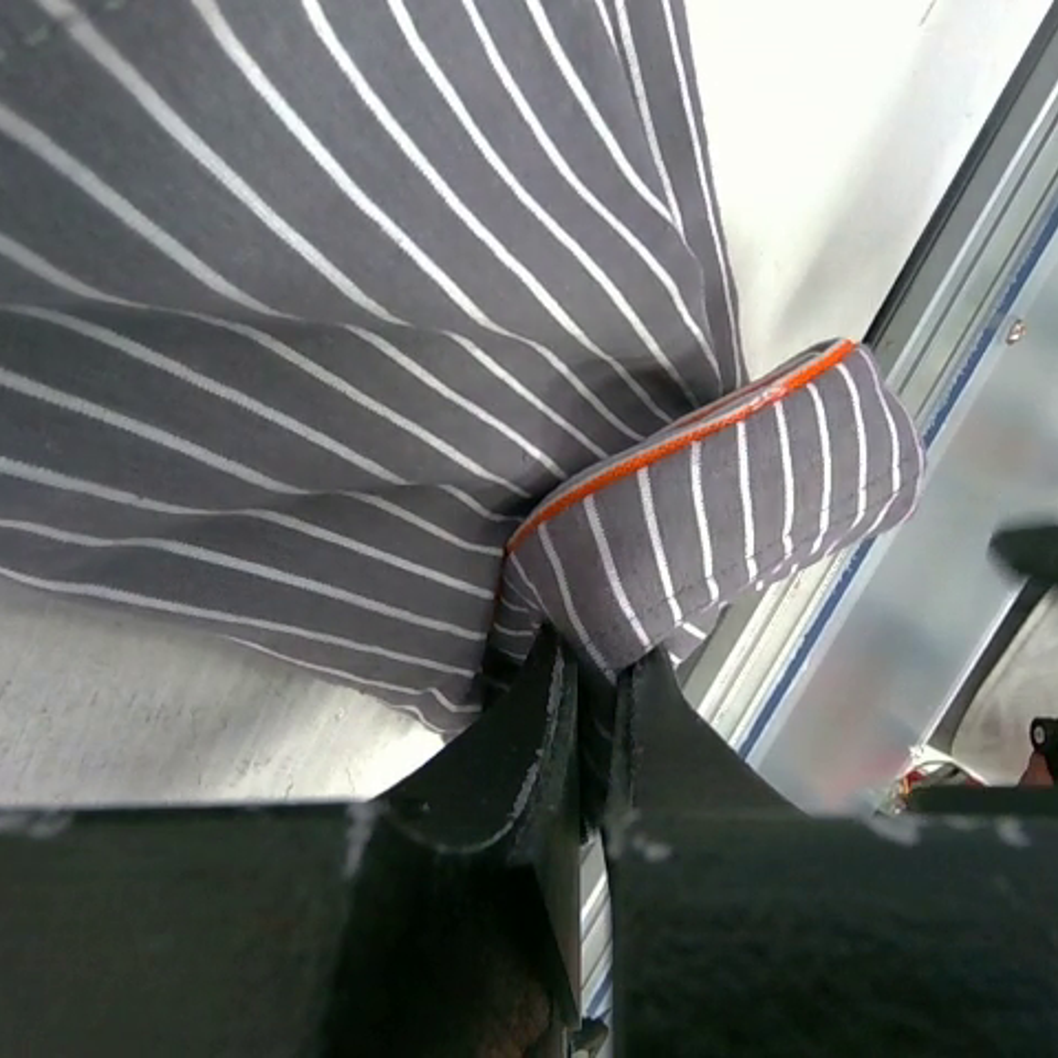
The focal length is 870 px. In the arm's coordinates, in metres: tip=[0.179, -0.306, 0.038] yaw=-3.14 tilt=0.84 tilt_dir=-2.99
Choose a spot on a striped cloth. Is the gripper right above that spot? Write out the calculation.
Striped cloth: pixel (318, 281)
Going straight down, the gripper lands at: (515, 564)
Gap right in the picture ≈ -0.027 m
Gap up in the picture ≈ 0.071 m
Picture right, in the arm's axes = (cos(yaw), sin(yaw)) = (cos(-3.14), sin(-3.14)) = (-1.000, -0.002)
Picture up, in the arm's axes = (-sin(yaw), cos(yaw)) = (0.002, -1.000)
Move = gap right * picture right + gap up * picture up = -0.027 * (-1.000, -0.002) + 0.071 * (0.002, -1.000) = (0.027, -0.071) m
Goal = tip + move = (0.179, -0.306) + (0.027, -0.071) = (0.206, -0.377) m
Length of the move = sqrt(0.027^2 + (-0.071)^2) = 0.076 m
Lined up (within 0.02 m)? 0.076 >= 0.02, so no
